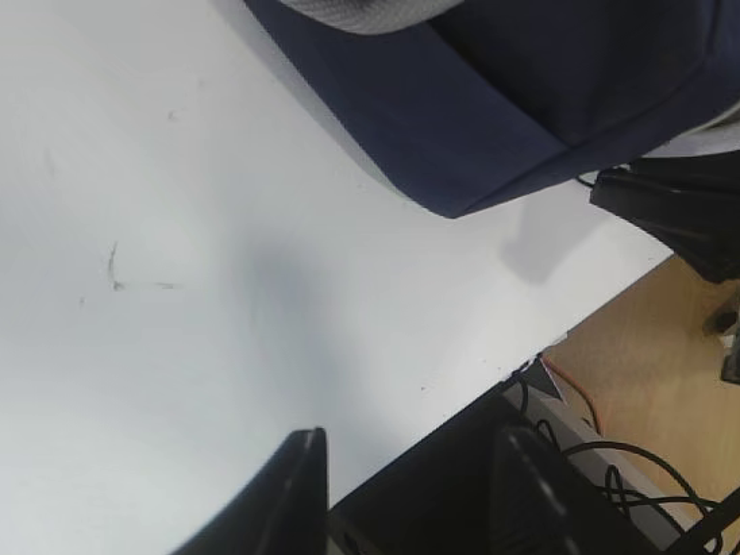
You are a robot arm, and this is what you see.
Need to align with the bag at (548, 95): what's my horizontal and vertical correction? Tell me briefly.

0.044 m right and 0.061 m up to line up with the bag at (548, 95).

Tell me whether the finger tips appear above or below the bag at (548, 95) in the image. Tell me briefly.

The finger tips appear below the bag at (548, 95) in the image.

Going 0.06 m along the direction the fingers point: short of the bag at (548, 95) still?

Yes

